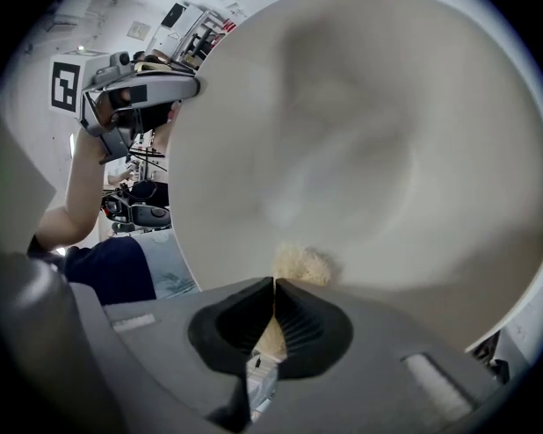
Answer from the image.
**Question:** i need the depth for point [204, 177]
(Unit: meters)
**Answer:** It's 0.151 m away.

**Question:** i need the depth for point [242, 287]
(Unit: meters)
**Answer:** It's 0.087 m away.

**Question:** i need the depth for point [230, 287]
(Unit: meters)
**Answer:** It's 0.085 m away.

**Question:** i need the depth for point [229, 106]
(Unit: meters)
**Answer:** It's 0.129 m away.

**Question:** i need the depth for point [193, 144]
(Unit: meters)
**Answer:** It's 0.136 m away.

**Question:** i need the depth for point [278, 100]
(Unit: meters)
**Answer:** It's 0.125 m away.

